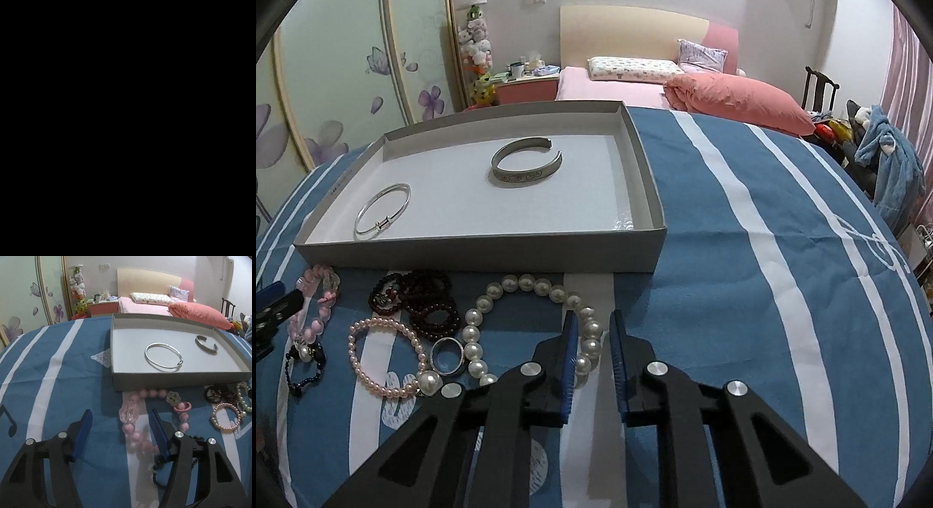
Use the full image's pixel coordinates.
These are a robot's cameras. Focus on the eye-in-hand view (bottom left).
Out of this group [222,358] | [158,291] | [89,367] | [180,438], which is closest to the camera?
[180,438]

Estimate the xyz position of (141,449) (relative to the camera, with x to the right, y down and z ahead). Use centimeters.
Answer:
(1.6, 6.9, 10.8)

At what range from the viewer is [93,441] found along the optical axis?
0.111m

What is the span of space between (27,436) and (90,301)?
1.987 meters

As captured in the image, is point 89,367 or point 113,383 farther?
point 89,367

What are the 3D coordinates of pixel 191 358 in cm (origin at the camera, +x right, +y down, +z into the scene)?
(12.7, -4.6, 20.3)

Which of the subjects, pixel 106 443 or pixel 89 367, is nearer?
pixel 106 443

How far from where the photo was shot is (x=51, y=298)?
39.49 inches

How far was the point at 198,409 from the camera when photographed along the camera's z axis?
0.445 ft

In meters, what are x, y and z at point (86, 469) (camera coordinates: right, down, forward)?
(-0.039, 0.088, 0.090)

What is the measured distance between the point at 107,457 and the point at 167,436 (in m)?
0.065

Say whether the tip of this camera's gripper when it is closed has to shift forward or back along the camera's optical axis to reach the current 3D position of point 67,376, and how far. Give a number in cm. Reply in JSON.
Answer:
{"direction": "forward", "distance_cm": 3.7}

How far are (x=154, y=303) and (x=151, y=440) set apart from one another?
5.989ft

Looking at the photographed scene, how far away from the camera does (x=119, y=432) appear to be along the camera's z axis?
11.9 centimetres

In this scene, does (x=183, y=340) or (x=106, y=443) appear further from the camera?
(x=183, y=340)

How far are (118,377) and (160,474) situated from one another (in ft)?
0.373

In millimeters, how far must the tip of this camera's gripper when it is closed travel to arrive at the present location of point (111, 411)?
12

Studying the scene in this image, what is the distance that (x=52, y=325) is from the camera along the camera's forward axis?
31.0cm

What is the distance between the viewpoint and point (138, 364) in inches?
7.21

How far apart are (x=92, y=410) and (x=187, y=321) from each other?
1.072 ft

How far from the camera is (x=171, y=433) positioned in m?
0.079

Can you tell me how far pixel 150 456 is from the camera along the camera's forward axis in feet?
0.337

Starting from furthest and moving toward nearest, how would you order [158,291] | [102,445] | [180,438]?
[158,291]
[102,445]
[180,438]

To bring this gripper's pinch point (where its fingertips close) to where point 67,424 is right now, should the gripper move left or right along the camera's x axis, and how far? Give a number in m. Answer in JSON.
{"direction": "left", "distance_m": 0.063}

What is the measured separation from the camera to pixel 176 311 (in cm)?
112.6

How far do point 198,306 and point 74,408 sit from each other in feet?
4.863

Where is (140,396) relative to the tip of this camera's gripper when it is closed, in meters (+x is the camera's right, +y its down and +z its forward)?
(0.023, -0.017, 0.015)
